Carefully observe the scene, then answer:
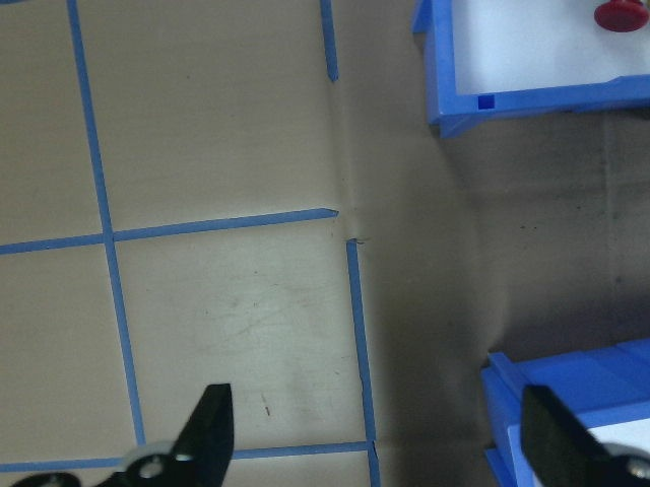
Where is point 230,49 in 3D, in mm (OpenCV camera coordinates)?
(-92, -181, 437)

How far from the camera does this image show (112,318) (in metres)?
0.47

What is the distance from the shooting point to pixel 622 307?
432 mm

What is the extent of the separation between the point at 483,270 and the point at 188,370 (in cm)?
30.6

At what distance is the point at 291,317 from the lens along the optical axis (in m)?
0.46

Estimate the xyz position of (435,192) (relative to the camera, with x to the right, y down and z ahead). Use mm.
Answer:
(98, -48, 435)

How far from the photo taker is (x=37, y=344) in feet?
1.58

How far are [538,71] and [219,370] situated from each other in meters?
0.41

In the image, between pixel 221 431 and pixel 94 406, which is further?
pixel 94 406

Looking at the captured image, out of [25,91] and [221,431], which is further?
[25,91]

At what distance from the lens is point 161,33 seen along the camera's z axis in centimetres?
44.0

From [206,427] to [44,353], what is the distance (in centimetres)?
45.6

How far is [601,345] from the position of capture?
0.44 metres

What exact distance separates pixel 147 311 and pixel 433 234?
0.29 m

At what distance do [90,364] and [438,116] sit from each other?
1.355 ft

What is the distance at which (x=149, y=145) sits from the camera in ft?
1.48

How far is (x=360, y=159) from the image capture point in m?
0.44

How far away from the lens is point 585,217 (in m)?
0.43

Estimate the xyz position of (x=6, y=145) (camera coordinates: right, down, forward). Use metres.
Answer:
(-0.319, -0.098, 0.463)

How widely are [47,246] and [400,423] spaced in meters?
0.39
